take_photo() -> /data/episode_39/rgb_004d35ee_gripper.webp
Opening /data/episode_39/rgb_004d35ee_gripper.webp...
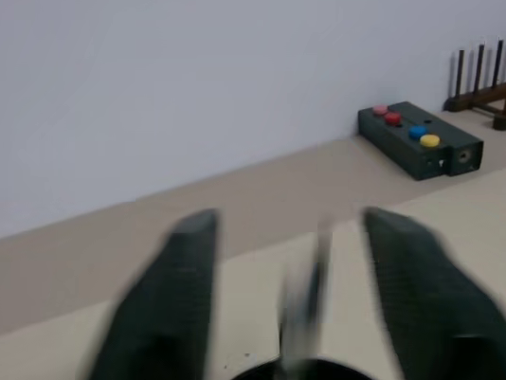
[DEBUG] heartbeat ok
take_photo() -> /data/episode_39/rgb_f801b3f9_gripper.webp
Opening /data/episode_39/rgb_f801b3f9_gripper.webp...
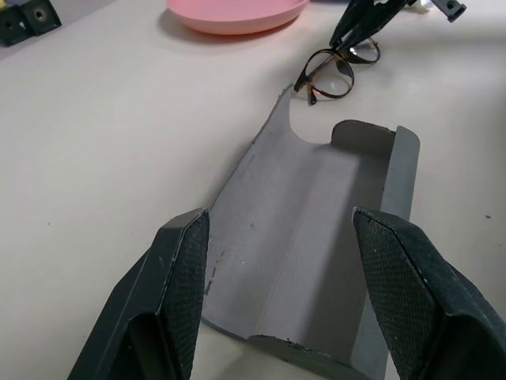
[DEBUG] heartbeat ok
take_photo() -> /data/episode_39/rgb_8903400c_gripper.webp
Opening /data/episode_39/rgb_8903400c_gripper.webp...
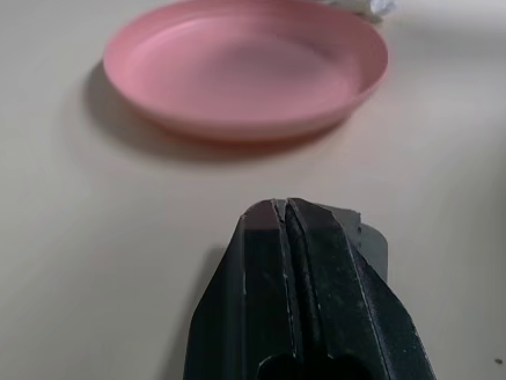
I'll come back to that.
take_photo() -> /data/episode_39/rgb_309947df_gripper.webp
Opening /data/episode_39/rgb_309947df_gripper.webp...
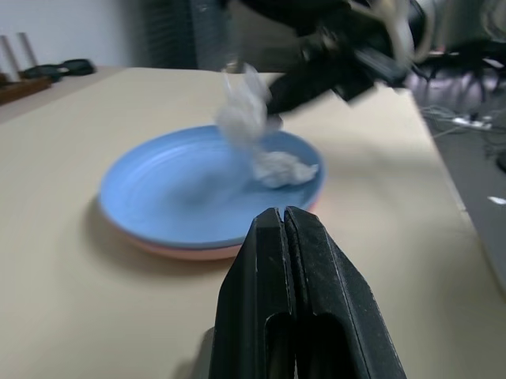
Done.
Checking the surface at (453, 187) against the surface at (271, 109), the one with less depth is the surface at (271, 109).
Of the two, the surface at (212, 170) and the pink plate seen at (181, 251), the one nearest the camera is the pink plate seen at (181, 251).
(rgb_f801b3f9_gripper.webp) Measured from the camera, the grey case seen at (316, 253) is 169 mm away.
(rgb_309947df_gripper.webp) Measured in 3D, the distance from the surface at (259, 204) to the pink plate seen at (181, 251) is 88 mm.
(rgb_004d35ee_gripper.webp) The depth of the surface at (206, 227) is 89 mm.
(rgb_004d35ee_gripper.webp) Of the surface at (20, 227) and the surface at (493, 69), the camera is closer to the surface at (20, 227).
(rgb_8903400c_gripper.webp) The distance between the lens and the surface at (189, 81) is 314 mm.
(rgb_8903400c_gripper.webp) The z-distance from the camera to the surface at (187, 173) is 246 mm.
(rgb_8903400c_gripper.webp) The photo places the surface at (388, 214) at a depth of 228 mm.
